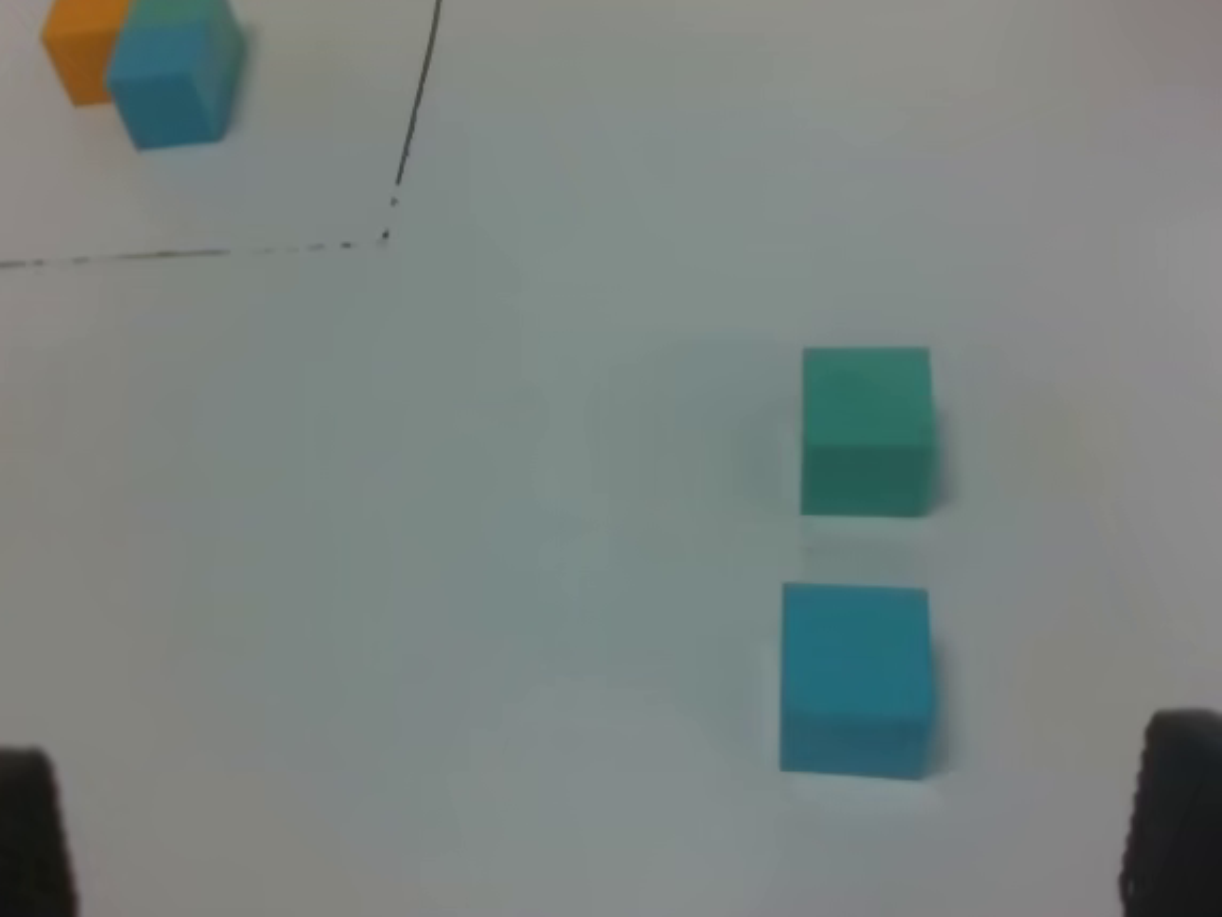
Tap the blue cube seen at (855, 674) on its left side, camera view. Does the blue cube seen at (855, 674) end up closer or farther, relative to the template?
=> farther
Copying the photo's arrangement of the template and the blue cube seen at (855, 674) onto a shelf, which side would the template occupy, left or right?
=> left
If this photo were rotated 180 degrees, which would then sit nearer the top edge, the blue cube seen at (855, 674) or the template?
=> the blue cube
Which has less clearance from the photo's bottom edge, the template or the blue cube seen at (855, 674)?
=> the blue cube
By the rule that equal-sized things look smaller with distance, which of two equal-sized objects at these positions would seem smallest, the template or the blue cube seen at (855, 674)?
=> the template
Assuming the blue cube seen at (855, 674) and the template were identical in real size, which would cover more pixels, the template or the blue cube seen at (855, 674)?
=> the blue cube
